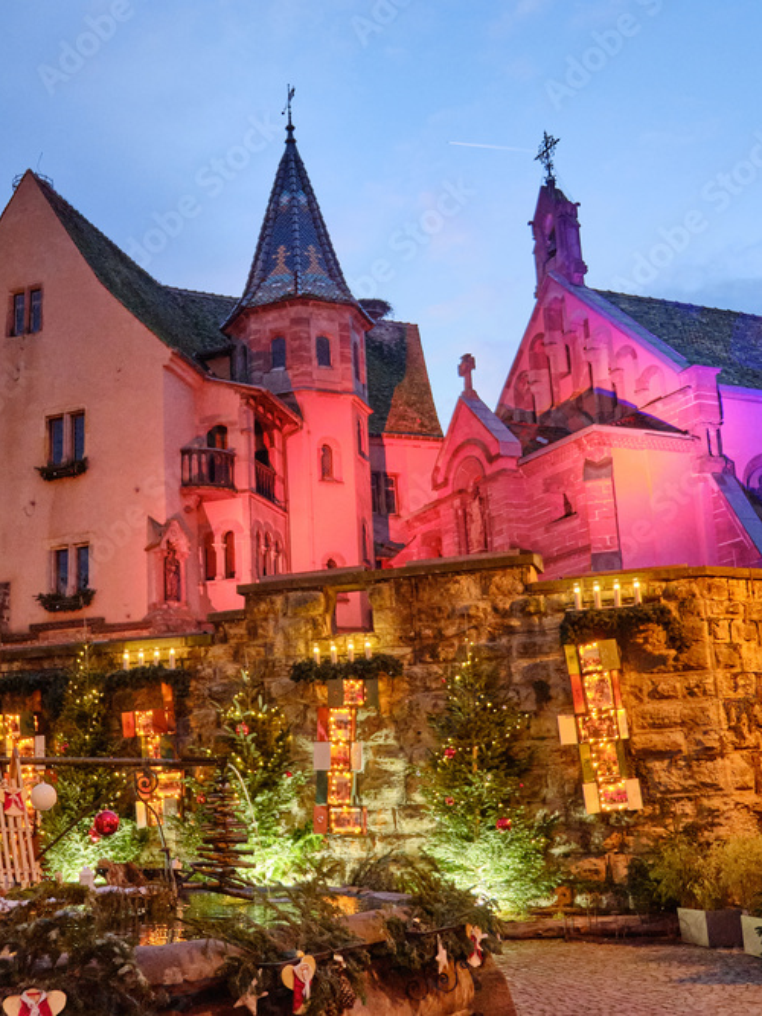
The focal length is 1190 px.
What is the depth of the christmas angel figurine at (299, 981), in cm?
714.5
